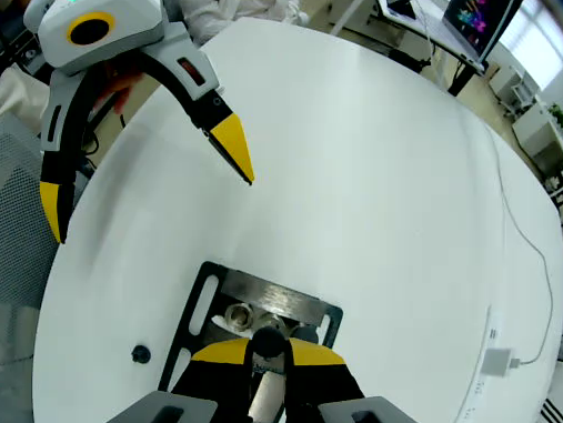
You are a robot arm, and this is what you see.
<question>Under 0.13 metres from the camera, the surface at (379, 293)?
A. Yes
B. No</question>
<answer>B</answer>
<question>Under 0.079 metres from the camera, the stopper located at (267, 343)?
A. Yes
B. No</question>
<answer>B</answer>
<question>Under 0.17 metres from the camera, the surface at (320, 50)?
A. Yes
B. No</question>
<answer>B</answer>
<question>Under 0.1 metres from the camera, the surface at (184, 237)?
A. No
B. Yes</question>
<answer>A</answer>
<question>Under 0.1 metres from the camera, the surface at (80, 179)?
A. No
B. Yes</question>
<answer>A</answer>
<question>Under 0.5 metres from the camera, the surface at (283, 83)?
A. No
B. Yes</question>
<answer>B</answer>
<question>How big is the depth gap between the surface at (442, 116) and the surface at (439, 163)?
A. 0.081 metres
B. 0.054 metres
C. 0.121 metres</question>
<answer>B</answer>
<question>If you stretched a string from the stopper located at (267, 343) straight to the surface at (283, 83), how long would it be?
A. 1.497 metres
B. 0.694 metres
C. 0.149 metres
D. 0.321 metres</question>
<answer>D</answer>
